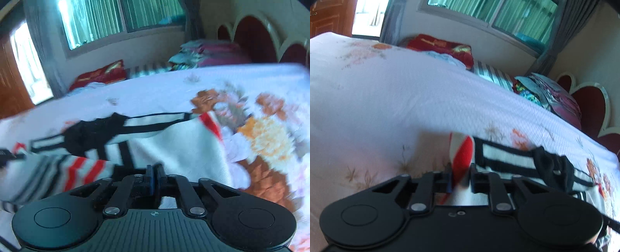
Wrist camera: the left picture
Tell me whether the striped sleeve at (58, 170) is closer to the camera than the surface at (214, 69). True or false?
True

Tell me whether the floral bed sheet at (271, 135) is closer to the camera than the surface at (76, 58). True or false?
True

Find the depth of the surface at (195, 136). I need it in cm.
I'd estimate 20.8 cm.

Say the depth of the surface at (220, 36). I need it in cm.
Its depth is about 133.8 cm.

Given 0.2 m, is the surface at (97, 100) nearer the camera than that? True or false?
False

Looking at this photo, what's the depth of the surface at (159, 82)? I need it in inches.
I'd estimate 16.1 in.

